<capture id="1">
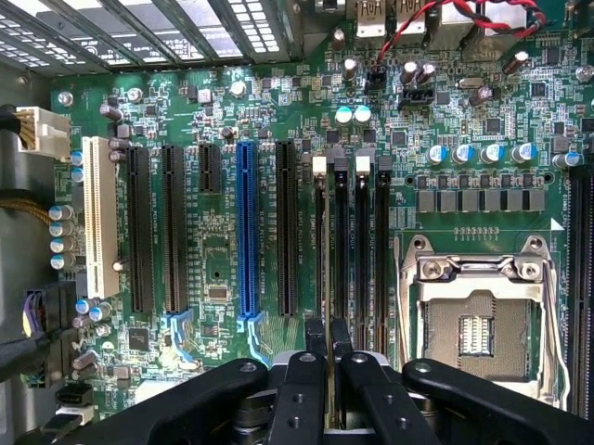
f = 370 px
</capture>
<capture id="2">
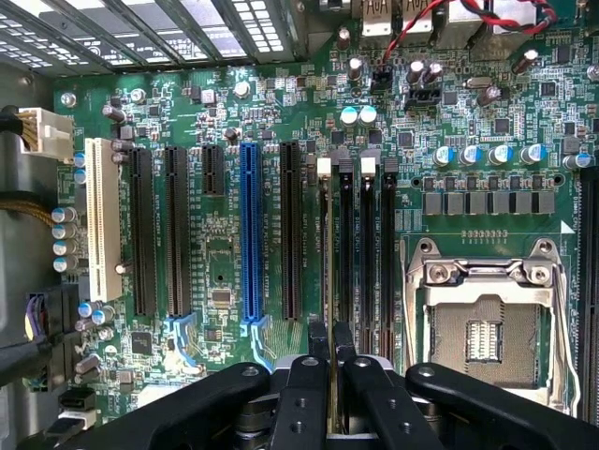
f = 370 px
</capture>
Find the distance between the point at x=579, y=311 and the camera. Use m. around 0.176 m
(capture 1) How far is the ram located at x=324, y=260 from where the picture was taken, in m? around 0.186 m
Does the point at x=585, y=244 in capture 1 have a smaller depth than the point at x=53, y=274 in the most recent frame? yes
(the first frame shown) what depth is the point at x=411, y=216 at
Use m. around 0.186 m
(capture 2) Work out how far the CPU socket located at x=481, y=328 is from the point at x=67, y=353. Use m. around 0.219 m
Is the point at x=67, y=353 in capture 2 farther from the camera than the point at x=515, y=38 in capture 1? yes
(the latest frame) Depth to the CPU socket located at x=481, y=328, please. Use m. around 0.181 m
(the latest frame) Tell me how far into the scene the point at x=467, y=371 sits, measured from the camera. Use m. around 0.182 m
